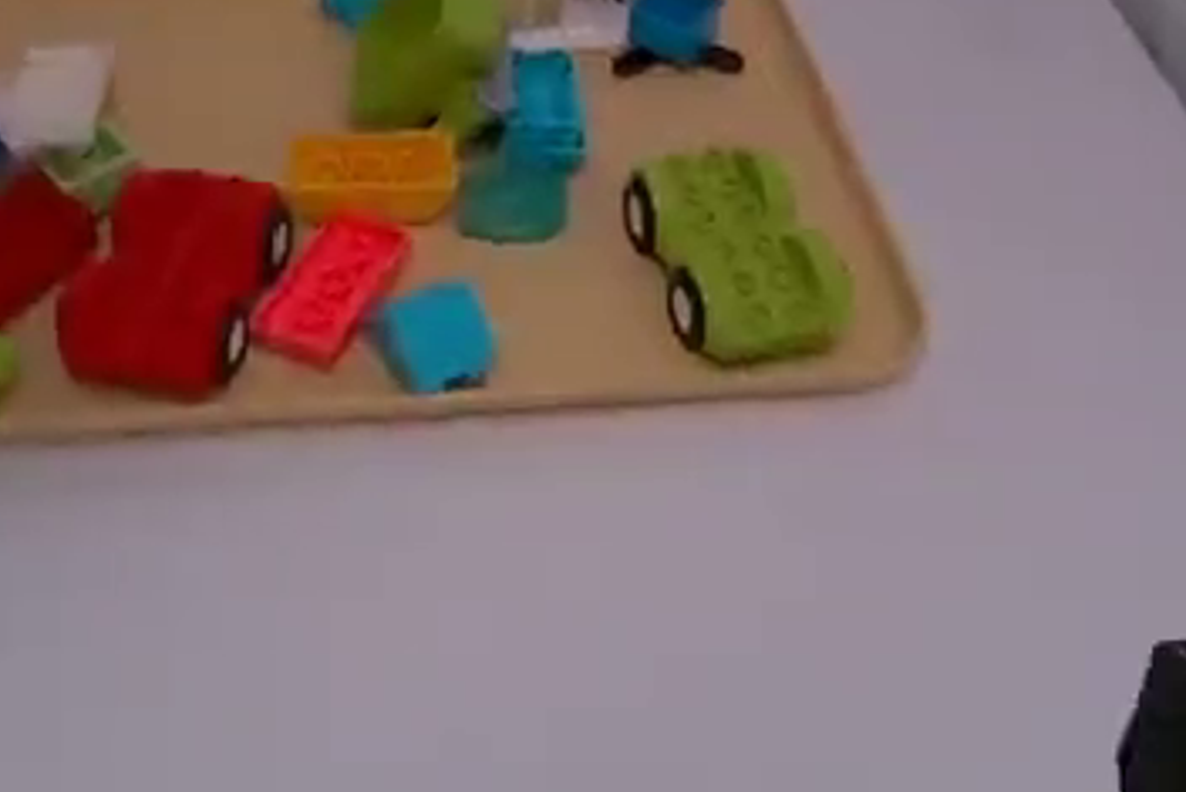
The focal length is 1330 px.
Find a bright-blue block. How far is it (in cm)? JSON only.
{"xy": [429, 331], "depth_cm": 44.8}
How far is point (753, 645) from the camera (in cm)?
39.7
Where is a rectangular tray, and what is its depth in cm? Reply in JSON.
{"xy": [234, 62], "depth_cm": 58.0}
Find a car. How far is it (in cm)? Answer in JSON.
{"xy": [160, 315], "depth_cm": 44.4}
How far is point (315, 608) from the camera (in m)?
0.399
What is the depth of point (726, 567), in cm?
41.5
